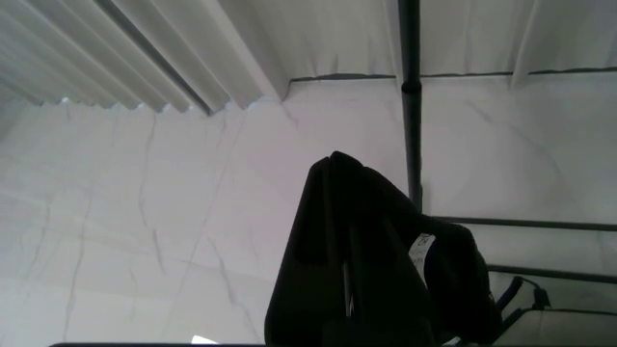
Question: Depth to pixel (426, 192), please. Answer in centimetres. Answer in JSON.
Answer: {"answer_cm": 107.9}

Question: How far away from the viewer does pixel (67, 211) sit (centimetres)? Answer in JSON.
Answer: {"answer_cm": 158.1}

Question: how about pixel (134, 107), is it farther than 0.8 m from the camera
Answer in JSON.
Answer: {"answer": true}

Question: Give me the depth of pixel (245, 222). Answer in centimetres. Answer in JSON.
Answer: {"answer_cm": 124.5}

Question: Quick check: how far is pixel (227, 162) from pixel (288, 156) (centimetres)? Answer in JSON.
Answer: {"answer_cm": 29.4}

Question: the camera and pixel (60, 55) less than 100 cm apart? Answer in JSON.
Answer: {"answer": false}

